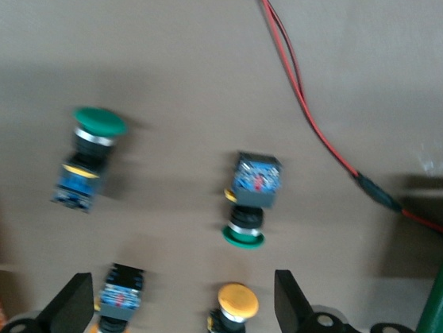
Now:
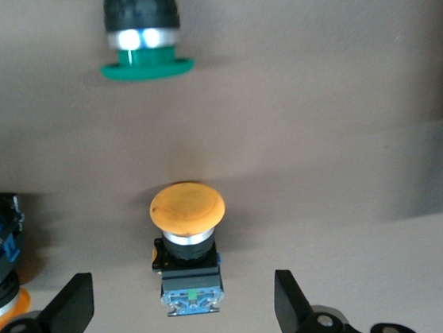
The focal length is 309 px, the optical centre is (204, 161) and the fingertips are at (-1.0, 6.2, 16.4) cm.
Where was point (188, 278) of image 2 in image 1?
out of view
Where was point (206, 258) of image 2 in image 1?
[240, 330]
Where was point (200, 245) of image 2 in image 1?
[240, 323]
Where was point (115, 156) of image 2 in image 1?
[204, 263]
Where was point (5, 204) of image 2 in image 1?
[141, 277]
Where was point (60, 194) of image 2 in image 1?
[167, 275]
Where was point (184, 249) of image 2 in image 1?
[231, 322]
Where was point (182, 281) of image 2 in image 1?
out of view
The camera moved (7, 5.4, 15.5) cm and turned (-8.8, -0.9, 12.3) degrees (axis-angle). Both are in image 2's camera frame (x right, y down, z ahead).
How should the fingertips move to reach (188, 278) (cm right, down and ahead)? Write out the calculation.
Same point in image 1: out of view, so can't triangulate
Depth ≈ 17.2 cm
Right of the camera = (x − centre x) × depth ÷ focal length = (188 − 204) × 17.2 ÷ 309 = -0.9 cm
Down from the camera = (y − centre y) × depth ÷ focal length = (278 − 161) × 17.2 ÷ 309 = 6.5 cm
Offset = (right, down, depth) − fingertips = (-0.9, 6.5, 17.2) − (-1.0, 6.2, 16.4) = (0.1, 0.3, 0.8) cm
Between the fingers? maybe
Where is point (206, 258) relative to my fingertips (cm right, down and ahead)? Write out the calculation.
Same point in image 1: (240, 330)
Lens distortion: small
With the camera's turn undone = (240, 330) rotated by (8.8, 0.9, -12.3) degrees = (271, 262)
Disparity in x = 271 − 206 = 65 px
Pixels from centre = 271 − 204 = 67 px
Depth = (focal length × move right − pixels from centre × move ahead) ÷ disparity = (309 × 7 − 67 × 15.5) ÷ 65 = (2163 − 1038.5) ÷ 65 = 1124.5 ÷ 65 = 17.3 cm
Right of the camera = (x − centre x) × depth ÷ focal length = (206 − 204) × 17.3 ÷ 309 = 0.1 cm
Down from the camera = (y − centre y) × depth ÷ focal length = (258 − 161) × 17.3 ÷ 309 = 5.4 cm
Offset = (right, down, depth) − fingertips = (0.1, 5.4, 17.3) − (-1.0, 6.2, 16.4) = (1.1, -0.8, 0.9) cm
Between the fingers? maybe
